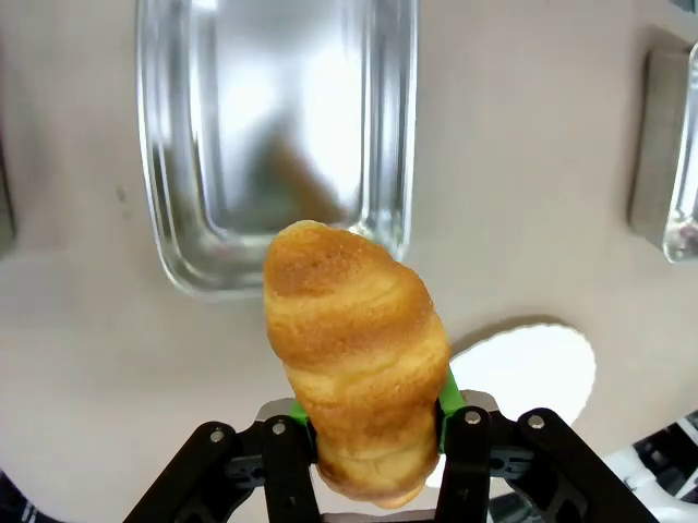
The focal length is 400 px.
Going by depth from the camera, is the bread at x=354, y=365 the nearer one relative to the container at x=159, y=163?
yes
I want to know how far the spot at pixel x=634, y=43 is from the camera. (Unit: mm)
approx. 219mm
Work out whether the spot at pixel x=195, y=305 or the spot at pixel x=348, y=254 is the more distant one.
the spot at pixel x=195, y=305
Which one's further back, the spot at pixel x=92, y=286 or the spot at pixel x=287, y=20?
the spot at pixel x=92, y=286
